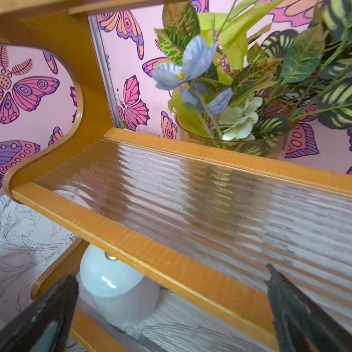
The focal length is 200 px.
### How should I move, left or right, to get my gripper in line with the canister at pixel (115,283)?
Left

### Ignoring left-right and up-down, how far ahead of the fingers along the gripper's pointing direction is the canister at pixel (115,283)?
About 6.1cm

